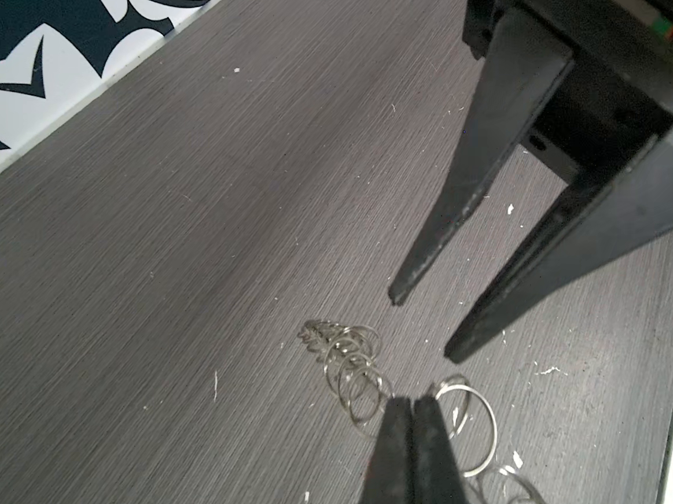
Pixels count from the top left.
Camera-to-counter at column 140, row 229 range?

0.447 meters

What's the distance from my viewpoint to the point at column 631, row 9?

0.078 meters

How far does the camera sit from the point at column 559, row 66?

0.083 meters

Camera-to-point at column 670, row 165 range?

0.076 meters

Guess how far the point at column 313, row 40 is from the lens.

0.532 meters

